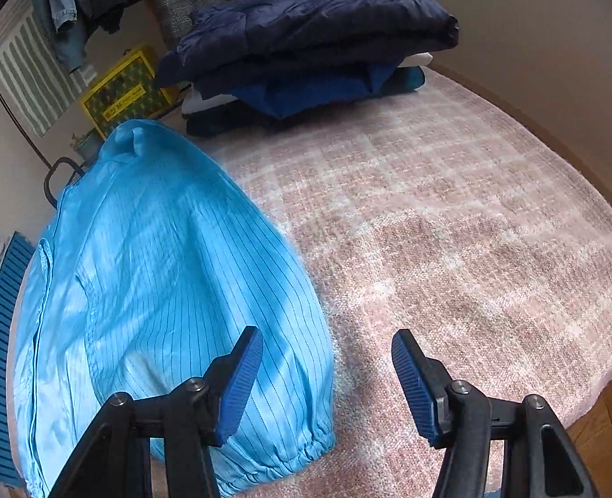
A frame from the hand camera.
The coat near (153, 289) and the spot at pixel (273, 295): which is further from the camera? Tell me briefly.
The coat near (153, 289) is the more distant one.
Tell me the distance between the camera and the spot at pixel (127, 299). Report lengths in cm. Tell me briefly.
The depth is 20.3cm.
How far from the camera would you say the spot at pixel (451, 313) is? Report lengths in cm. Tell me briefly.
I'd estimate 14.4cm.
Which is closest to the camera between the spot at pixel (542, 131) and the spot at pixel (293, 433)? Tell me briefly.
It looks like the spot at pixel (293, 433) is nearer.
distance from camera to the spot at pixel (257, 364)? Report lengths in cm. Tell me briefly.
10.9cm, roughly.
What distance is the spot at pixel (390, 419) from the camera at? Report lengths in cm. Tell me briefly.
About 12.2cm.
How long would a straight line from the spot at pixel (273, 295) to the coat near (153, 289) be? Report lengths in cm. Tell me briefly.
Estimated: 12.1cm.
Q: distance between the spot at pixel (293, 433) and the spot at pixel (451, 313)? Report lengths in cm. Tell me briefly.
I'd say 11.1cm.
